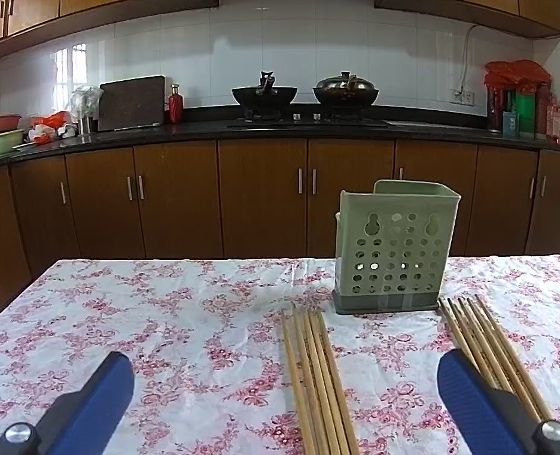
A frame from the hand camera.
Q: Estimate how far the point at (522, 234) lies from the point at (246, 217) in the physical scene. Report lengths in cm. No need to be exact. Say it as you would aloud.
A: one hundred thirty-eight centimetres
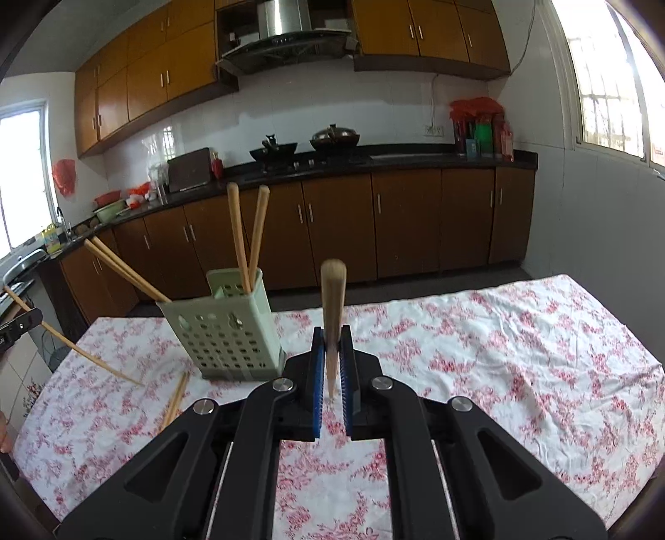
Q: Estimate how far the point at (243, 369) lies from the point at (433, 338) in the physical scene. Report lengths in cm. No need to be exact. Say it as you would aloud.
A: twenty-seven centimetres
